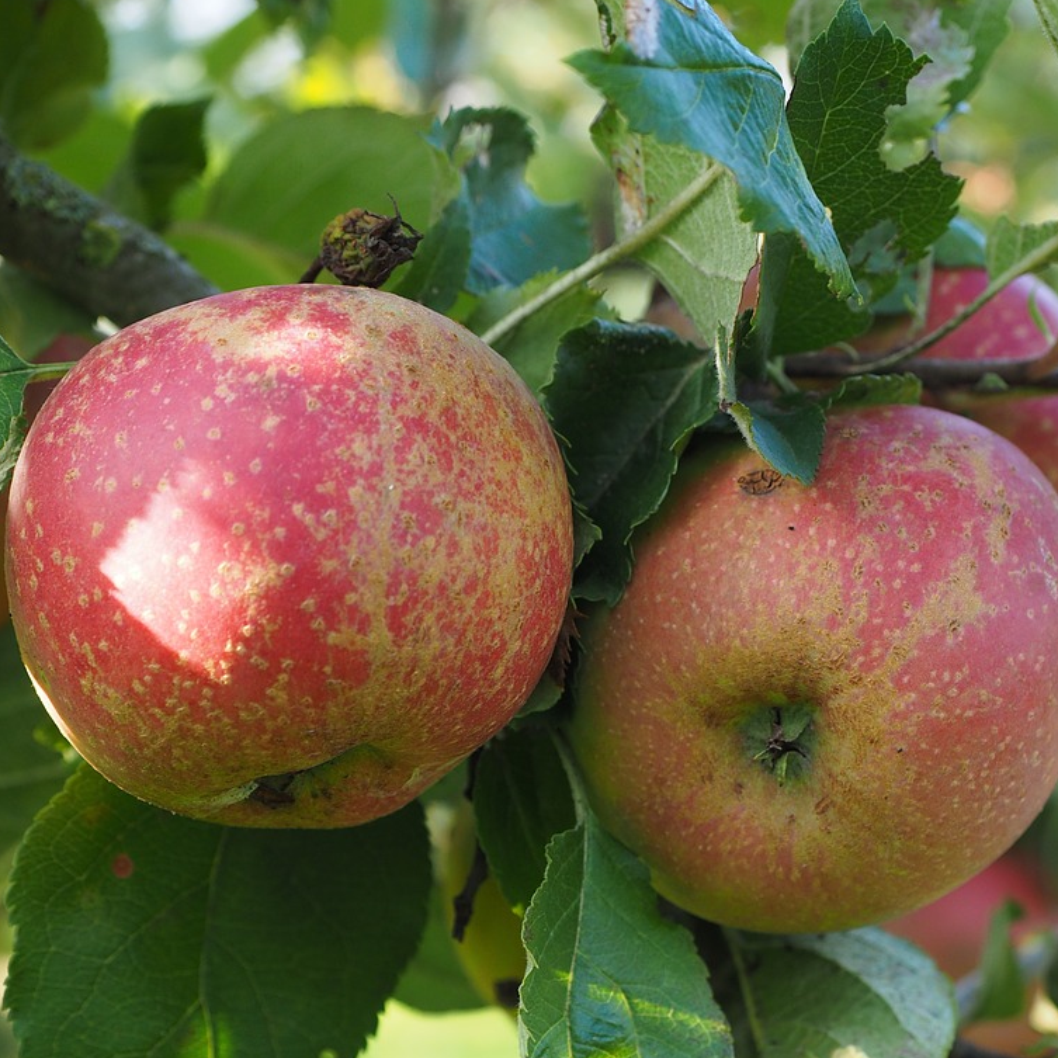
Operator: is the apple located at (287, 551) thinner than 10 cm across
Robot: yes
